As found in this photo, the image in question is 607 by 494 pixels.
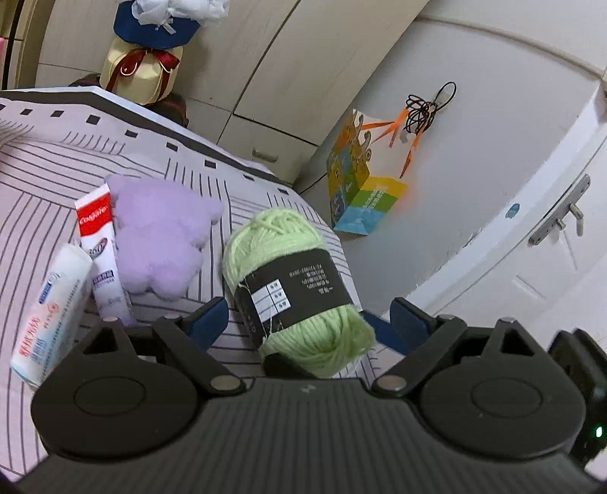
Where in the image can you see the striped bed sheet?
(45, 183)

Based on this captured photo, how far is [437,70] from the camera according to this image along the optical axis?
24.67 inches

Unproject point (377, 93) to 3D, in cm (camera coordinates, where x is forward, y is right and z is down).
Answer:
(82.8, 23.3, -46.2)

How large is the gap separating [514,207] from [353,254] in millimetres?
420

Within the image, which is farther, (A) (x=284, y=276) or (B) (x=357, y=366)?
(B) (x=357, y=366)

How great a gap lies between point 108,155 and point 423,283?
0.561m

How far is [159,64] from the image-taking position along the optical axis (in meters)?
0.469

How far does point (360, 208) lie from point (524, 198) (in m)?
0.356

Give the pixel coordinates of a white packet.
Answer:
[49, 315]

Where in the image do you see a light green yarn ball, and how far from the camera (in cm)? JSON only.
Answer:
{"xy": [291, 292], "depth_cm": 16.1}

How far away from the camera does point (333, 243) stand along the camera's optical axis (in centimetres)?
34.6

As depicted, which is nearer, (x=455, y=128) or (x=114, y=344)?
(x=114, y=344)

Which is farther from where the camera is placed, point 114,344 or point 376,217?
point 376,217

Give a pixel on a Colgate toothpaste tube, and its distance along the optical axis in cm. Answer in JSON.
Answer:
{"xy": [100, 246], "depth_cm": 14.9}

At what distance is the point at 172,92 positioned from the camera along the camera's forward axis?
0.640m

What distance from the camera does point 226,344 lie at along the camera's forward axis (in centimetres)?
17.7

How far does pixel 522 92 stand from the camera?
0.399m

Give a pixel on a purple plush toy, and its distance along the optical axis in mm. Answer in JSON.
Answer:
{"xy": [159, 235], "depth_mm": 162}

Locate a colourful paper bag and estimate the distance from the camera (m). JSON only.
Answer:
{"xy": [359, 183], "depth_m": 0.577}

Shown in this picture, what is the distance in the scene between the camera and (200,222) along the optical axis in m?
0.195

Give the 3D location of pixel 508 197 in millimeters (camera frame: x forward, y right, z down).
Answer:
(412, 364, -67)

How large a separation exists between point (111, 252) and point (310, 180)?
3.052ft

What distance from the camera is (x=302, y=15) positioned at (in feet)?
2.067
